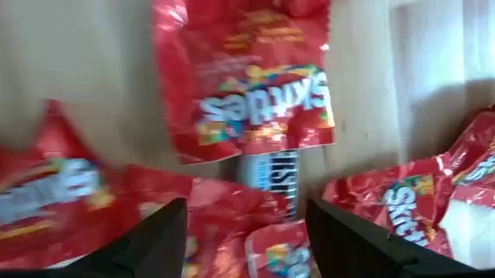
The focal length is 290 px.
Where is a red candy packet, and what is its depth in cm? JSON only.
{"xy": [240, 48], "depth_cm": 11.7}
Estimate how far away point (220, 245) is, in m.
0.133
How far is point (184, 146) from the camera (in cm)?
11.8
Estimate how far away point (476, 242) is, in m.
0.185
